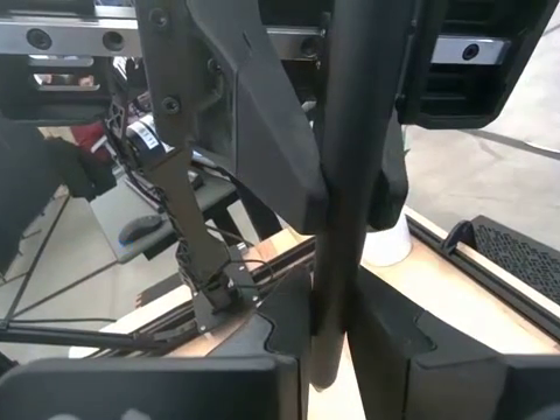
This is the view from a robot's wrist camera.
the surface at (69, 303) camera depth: 2.7 m
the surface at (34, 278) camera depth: 3.2 m
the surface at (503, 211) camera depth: 1.9 m
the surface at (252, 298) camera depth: 0.7 m
